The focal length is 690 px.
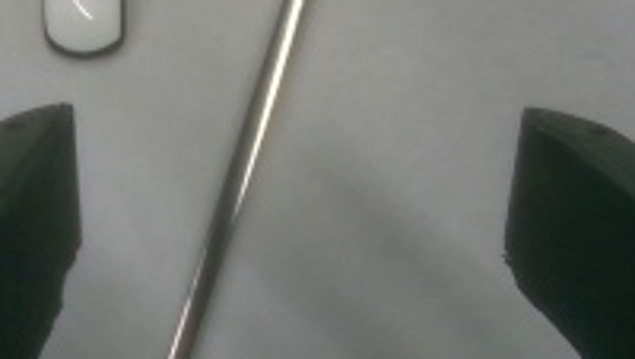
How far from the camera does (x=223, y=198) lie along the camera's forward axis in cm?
14.2

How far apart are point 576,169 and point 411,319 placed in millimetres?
63

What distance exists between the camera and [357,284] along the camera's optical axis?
142 mm

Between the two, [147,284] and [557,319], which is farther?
[147,284]

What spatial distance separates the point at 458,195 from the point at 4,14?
104mm

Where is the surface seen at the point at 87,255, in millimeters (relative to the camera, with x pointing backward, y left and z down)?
(-139, 47, 16)

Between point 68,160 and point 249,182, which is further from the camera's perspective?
point 249,182

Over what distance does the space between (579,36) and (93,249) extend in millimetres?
111

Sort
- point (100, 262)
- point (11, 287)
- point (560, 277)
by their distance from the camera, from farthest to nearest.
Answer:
point (100, 262) > point (560, 277) > point (11, 287)

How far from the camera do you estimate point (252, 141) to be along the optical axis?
0.143 metres

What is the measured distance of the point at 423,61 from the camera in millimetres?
148

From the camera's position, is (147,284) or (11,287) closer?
(11,287)

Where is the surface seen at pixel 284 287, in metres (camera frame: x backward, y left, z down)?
(-0.141, 0.007, 0.021)

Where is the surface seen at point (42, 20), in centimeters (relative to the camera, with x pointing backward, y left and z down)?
(-13.7, 5.8, -3.3)

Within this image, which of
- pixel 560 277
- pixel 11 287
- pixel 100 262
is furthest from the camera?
pixel 100 262

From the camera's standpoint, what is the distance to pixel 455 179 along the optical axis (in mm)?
146

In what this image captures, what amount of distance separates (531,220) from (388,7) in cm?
6.7

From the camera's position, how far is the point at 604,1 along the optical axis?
0.152 metres

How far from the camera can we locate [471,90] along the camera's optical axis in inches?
5.81

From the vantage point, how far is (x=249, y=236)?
0.142m

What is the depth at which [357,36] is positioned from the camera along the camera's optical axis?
5.79 inches

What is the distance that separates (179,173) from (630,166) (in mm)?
86
